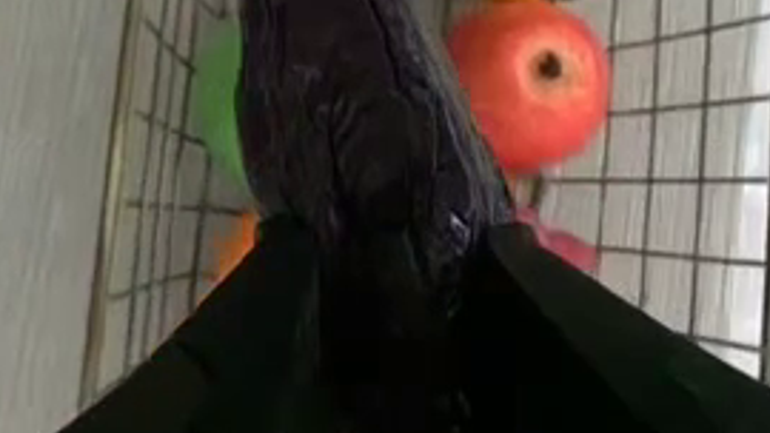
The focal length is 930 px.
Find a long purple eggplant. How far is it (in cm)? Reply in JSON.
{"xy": [369, 160], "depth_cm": 10.0}
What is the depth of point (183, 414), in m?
0.06
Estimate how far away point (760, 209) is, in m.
0.44
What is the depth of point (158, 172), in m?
0.40
